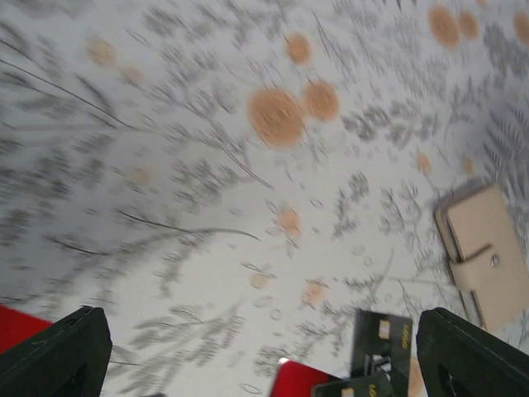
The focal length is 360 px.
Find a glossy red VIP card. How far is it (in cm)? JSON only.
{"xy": [298, 376], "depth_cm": 21.0}
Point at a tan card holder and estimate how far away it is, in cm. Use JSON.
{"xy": [476, 227], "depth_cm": 28.2}
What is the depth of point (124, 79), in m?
0.189
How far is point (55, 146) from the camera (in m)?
0.170
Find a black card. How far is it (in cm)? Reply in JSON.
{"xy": [381, 330], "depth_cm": 24.3}
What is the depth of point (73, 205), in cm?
17.0
